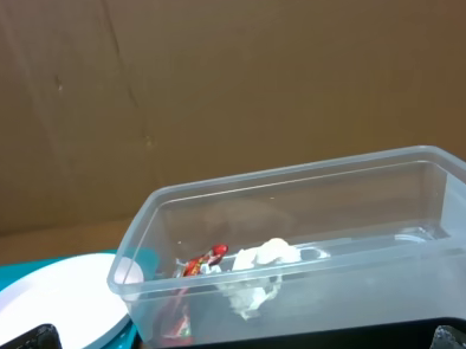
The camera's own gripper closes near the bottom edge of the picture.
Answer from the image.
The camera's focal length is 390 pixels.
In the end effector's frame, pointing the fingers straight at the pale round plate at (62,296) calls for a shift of 216 millimeters left and 213 millimeters down.
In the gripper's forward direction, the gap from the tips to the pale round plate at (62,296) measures 292 millimeters.
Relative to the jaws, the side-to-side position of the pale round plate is 216 millimeters left.
